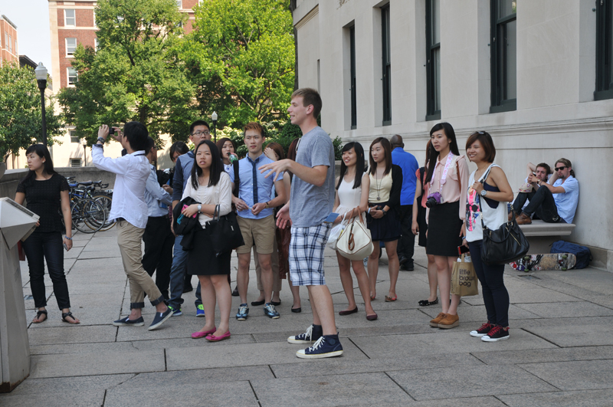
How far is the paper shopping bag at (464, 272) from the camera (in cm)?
552.0
